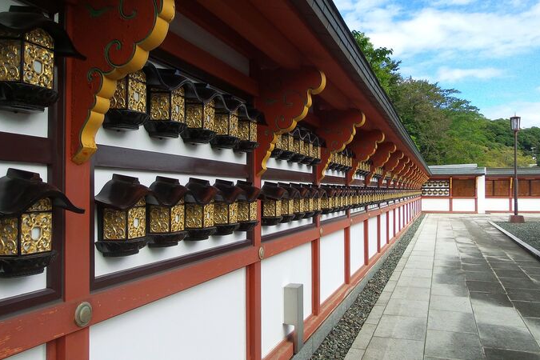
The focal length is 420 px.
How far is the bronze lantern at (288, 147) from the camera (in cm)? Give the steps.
Endpoints: (287, 133), (286, 160)
True size ≈ 29.8 cm
Apparent size = sqrt((287 - 286)^2 + (160 - 133)^2) = 27 px
Distance from the camera = focal length * true size / apparent size = 420 * 29.8 / 27 = 463.6 cm
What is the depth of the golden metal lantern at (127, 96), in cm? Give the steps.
Endpoints: (127, 75), (126, 130)
True size ≈ 28.3 cm
Apparent size = sqrt((127 - 126)^2 + (130 - 75)^2) = 55 px
Distance from the camera = focal length * true size / apparent size = 420 * 28.3 / 55 = 216.1 cm
